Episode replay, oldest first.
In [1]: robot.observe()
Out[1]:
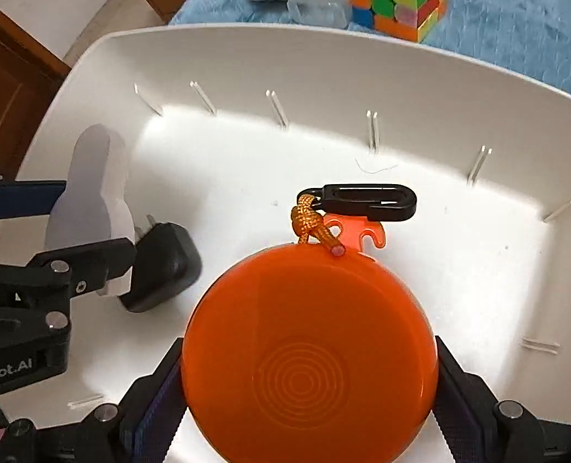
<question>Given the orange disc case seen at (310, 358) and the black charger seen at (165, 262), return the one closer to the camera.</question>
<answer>orange disc case</answer>
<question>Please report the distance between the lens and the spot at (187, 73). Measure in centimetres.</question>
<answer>18.9</answer>
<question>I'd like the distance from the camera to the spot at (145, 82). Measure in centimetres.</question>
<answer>21.5</answer>
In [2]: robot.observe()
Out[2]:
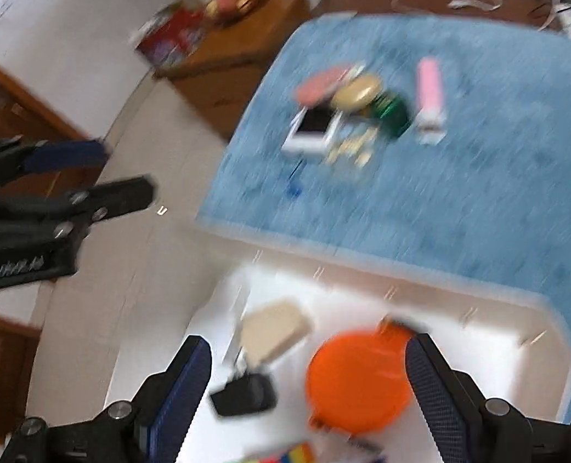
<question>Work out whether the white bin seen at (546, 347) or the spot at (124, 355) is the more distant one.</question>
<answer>spot at (124, 355)</answer>
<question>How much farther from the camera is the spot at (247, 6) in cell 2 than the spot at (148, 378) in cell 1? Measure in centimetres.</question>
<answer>83.5</answer>
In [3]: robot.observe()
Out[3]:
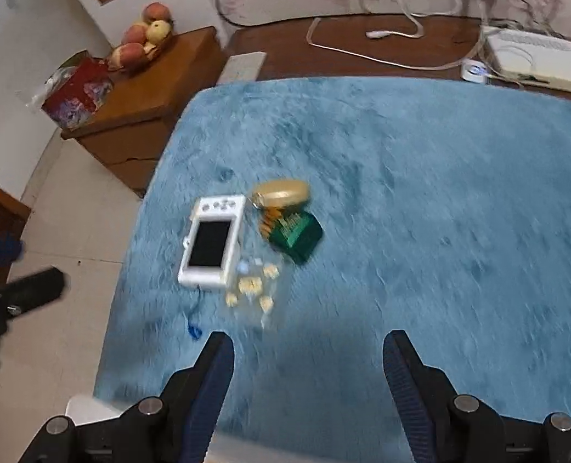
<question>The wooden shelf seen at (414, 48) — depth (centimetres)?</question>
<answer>78.8</answer>
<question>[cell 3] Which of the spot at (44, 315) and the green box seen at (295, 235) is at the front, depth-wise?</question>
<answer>green box seen at (295, 235)</answer>
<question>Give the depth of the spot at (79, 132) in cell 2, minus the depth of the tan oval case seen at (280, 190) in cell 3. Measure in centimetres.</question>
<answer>143.1</answer>
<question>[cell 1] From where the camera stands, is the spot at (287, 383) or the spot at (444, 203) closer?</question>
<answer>spot at (287, 383)</answer>
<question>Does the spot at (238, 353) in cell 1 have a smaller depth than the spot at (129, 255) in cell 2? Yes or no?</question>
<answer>yes</answer>
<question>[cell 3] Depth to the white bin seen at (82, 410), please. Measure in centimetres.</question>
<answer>20.6</answer>
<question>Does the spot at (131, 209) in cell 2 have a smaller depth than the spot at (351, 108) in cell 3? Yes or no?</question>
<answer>yes</answer>
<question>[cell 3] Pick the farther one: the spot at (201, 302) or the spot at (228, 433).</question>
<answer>spot at (201, 302)</answer>
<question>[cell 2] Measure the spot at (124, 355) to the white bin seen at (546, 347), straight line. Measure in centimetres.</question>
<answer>32.1</answer>
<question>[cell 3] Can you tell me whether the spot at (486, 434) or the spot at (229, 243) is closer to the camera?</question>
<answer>spot at (486, 434)</answer>
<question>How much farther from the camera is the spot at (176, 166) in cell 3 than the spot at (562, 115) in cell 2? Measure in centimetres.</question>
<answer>13.8</answer>
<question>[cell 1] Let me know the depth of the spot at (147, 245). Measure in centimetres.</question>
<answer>19.1</answer>
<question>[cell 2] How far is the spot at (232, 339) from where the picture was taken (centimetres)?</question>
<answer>28.4</answer>
